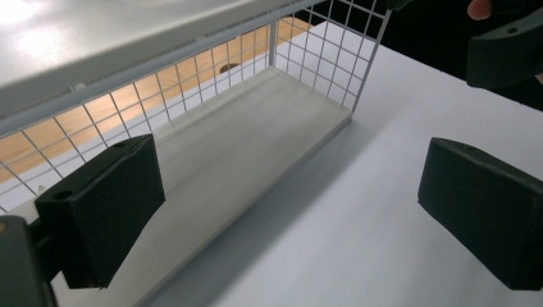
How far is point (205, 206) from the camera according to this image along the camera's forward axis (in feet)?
0.895

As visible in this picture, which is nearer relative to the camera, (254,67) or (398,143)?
(398,143)

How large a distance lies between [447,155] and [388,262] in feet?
0.745

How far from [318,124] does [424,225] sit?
0.165 meters

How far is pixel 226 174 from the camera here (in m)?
0.299

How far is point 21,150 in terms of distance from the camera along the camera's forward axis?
340mm

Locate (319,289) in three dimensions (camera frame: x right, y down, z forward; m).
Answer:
(0.042, 0.119, 0.242)

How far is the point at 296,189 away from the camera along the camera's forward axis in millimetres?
309

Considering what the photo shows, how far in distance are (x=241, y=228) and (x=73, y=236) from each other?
0.731 feet

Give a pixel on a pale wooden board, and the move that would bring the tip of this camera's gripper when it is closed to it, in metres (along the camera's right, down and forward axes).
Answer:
[243, 140], offset (-0.043, -0.018, 0.222)

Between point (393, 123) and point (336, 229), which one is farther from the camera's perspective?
point (393, 123)

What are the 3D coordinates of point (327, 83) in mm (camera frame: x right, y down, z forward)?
(87, -110, 437)

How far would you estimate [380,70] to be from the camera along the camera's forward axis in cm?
47.1

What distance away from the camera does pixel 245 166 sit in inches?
12.10

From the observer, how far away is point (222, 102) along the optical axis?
37.4 centimetres

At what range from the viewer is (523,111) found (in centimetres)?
41.7

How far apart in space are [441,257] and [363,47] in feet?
1.303

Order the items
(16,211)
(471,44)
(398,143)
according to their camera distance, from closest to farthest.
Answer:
1. (471,44)
2. (16,211)
3. (398,143)
